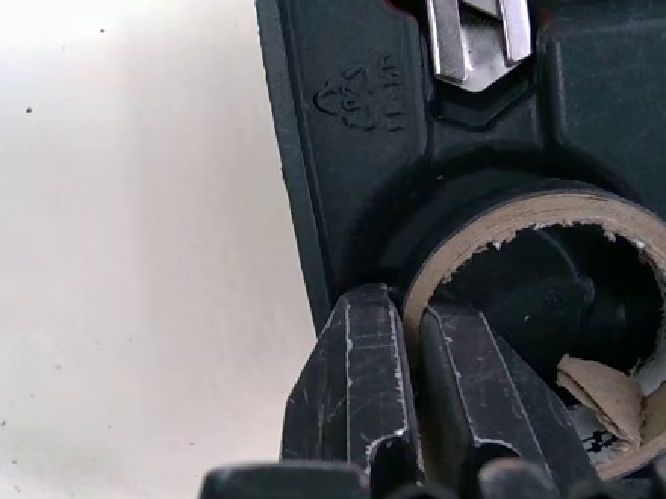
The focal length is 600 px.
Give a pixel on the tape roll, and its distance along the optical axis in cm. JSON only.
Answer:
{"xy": [571, 310], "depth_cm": 10.1}

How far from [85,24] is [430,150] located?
85mm

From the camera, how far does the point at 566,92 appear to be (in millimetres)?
105

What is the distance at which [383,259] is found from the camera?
11.2 centimetres

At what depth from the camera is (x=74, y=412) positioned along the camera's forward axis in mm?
140

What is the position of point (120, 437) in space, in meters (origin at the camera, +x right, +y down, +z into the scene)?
(-0.050, 0.044, 0.139)

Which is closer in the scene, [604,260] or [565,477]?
[565,477]

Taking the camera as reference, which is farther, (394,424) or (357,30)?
(357,30)

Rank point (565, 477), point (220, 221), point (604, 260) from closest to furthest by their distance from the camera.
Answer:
point (565, 477) → point (604, 260) → point (220, 221)

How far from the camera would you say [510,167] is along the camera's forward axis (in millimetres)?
108

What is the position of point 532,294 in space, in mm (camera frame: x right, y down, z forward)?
(34, 8, 100)

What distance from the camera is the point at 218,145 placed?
0.439 ft

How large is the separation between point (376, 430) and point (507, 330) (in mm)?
47

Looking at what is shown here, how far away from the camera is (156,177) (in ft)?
0.447

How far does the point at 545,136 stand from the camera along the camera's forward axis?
106 mm

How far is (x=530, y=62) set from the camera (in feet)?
0.348

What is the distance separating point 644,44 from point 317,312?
0.073m
